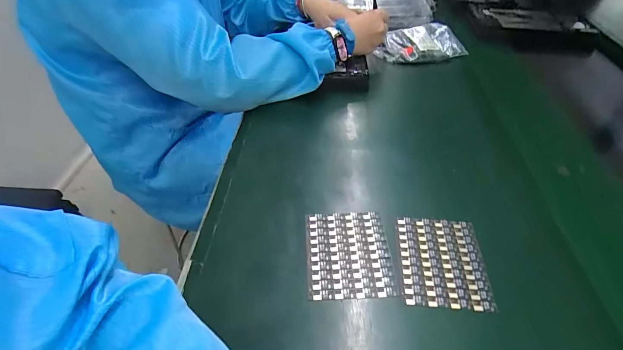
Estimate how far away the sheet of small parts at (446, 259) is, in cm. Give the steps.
Edges: (397, 219), (496, 310)
Physical span ≈ 13.4 cm
Span in pixels = √((496 - 397)² + (310 - 219)²) = 134 px
Focal length ≈ 340 px
Depth = focal length · physical span / span in pixels = 340 · 13.4 / 134 = 34.0 cm
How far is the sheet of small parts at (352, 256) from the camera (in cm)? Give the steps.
Edges: (306, 256), (391, 256)
Physical span ≈ 8.5 cm
Span in pixels = 391 - 306 = 85 px
Depth = focal length · physical span / span in pixels = 340 · 8.5 / 85 = 34.0 cm
